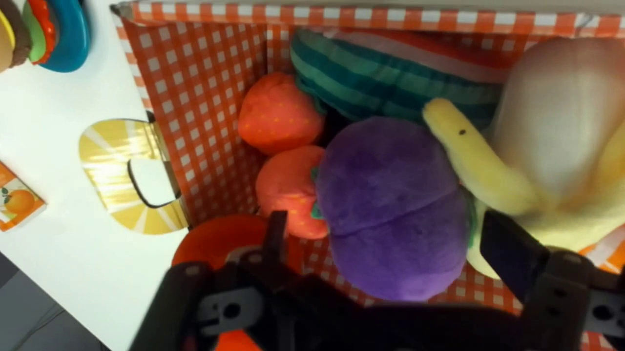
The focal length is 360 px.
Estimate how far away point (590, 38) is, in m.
0.12
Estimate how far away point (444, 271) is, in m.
0.15
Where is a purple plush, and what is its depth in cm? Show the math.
Location: (391, 200)
Edge pixels: (330, 228), (461, 190)
Apparent size = sqrt((461 - 330)^2 + (228 - 190)^2) = 136 px
True size ≈ 5.9 cm
Distance = focal length * true size / apparent size = 360 * 5.9 / 136 = 15.6 cm
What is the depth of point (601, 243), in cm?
17.4
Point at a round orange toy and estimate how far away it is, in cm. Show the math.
Location: (281, 122)
Edge pixels: (247, 143), (306, 94)
Apparent size = sqrt((306 - 247)^2 + (143 - 94)^2) = 77 px
True size ≈ 4.7 cm
Distance = focal length * true size / apparent size = 360 * 4.7 / 77 = 22.0 cm
